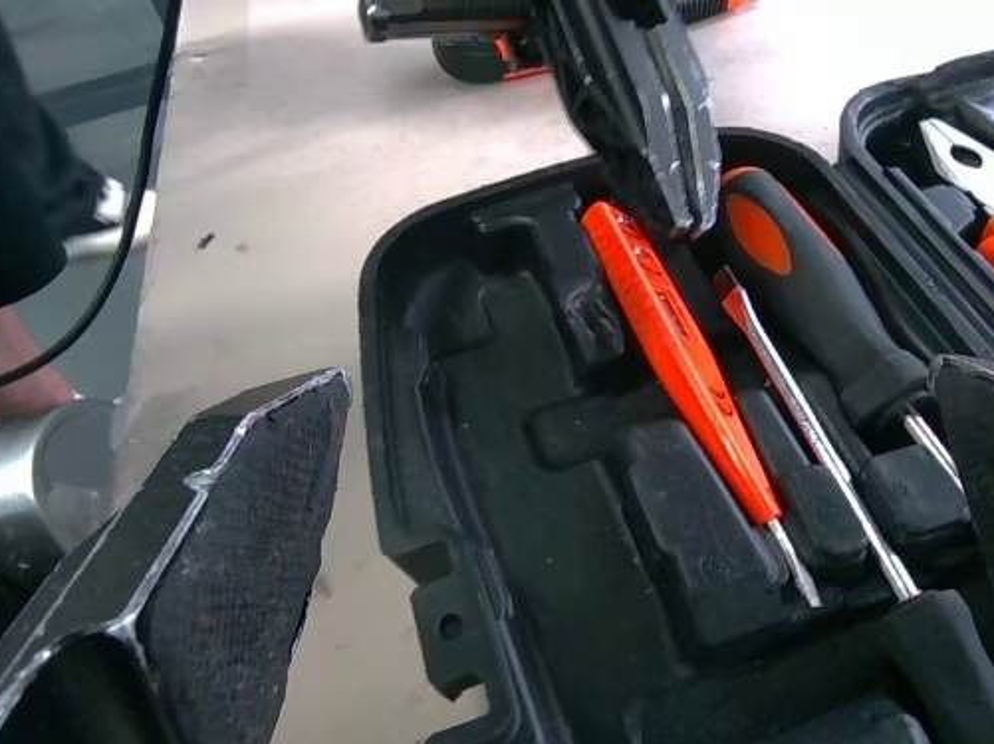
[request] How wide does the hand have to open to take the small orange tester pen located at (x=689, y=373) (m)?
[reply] 0.013
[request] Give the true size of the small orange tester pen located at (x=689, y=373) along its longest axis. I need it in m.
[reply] 0.118
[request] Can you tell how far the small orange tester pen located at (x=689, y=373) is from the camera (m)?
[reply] 0.190
